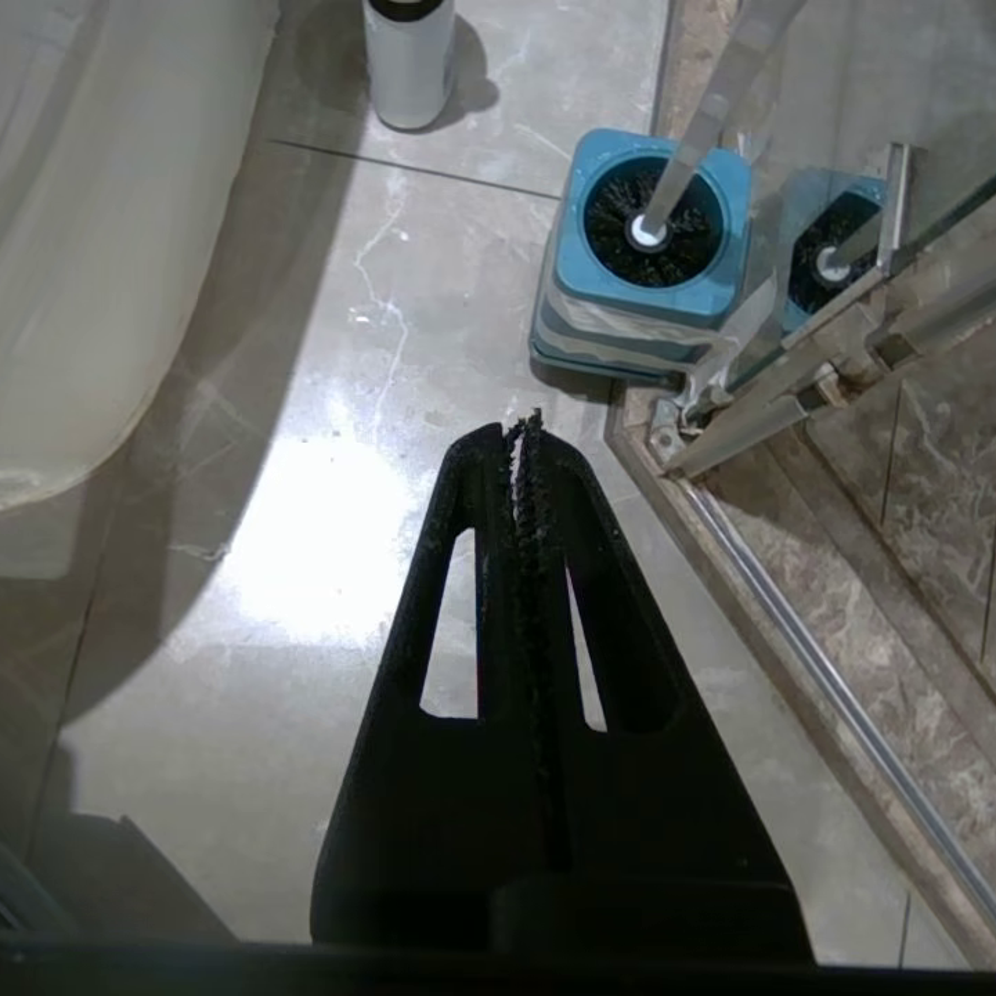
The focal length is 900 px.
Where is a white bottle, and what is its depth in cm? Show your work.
Location: (410, 57)
Opposite edges: (368, 65), (453, 65)
Apparent size = 453 - 368 = 85 px
True size ≈ 5.9 cm
Distance = focal length * true size / apparent size = 900 * 5.9 / 85 = 62.5 cm
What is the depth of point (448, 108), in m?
0.689
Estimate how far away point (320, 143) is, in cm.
68.1
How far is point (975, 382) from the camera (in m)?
0.647
